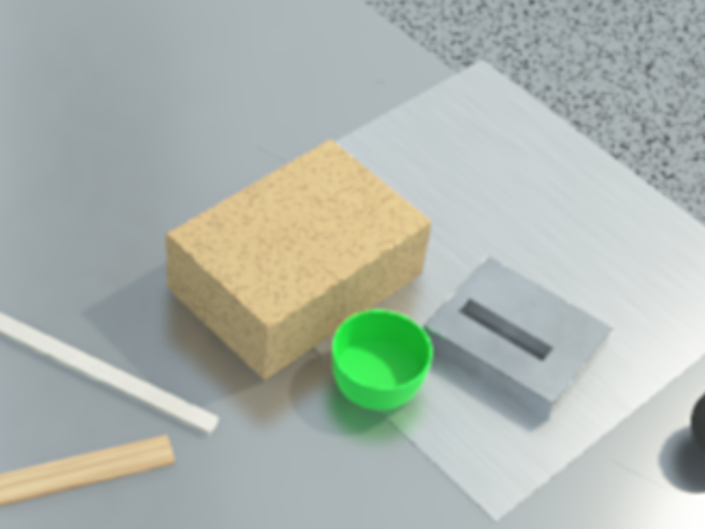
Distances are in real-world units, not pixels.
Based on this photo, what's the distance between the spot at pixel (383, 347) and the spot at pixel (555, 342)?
0.103 metres
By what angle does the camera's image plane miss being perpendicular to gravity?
42 deg
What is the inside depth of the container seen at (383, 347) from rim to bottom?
0.023 metres
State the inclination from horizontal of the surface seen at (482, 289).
1 deg
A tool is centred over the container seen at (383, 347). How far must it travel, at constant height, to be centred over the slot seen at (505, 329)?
0.080 metres
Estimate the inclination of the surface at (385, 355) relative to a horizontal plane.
0 deg
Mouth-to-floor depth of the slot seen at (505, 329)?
0.011 metres
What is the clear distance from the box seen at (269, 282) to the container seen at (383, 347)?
0.011 metres
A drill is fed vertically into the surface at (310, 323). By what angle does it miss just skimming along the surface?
0 deg
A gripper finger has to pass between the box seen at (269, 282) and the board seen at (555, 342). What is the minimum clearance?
0.030 metres
